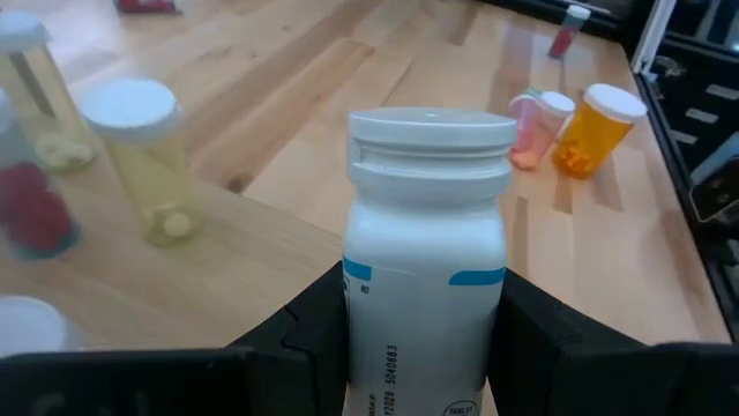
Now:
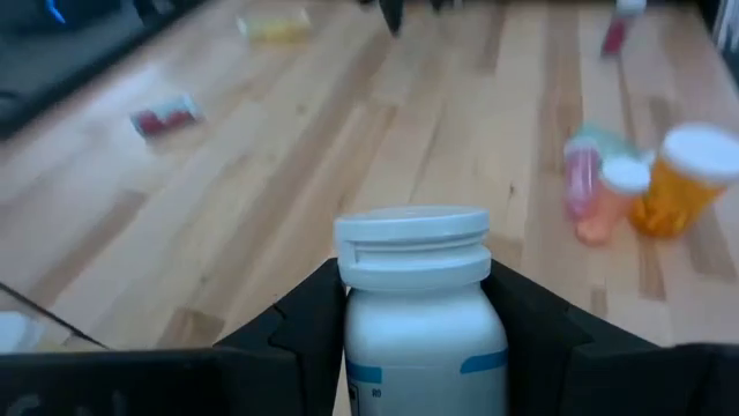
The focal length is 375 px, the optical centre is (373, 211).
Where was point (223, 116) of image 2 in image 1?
[207, 16]
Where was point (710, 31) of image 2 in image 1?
[628, 62]
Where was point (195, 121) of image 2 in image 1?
[176, 13]
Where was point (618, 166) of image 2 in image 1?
[553, 97]
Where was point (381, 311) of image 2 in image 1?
moved
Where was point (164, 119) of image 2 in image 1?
[144, 3]
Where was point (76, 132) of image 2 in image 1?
out of view
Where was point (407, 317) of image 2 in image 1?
moved
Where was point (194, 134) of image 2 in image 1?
[173, 23]
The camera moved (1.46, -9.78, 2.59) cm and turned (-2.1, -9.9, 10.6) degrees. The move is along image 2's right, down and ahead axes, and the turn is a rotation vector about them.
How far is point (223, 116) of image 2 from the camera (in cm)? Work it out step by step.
Match in image 1: (207, 16)
Lens distortion: small
Corrected for the turn = (207, 16) rotated by (2.1, 9.9, -10.6) degrees = (245, 39)
Parallax in y = 39 - 116 = -77 px
Pixels from centre = 39 - 211 = -172 px
Depth = (focal length * move down - pixels from centre * move ahead) / parallax = (375 * (-9.78) - (-172) * 2.59) / (-77) = (-3667.5 - (-445.48)) / (-77) = -3222.02 / (-77) = 41.8 cm
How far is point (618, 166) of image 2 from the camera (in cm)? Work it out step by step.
Match in image 1: (553, 97)
Lens distortion: small
Corrected for the turn = (553, 97) rotated by (2.1, 9.9, -10.6) degrees = (614, 28)
Parallax in y = 28 - 166 = -138 px
Pixels from centre = 28 - 211 = -183 px
Depth = (focal length * move down - pixels from centre * move ahead) / parallax = (375 * (-9.78) - (-183) * 2.59) / (-138) = (-3667.5 - (-473.97)) / (-138) = -3193.53 / (-138) = 23.1 cm
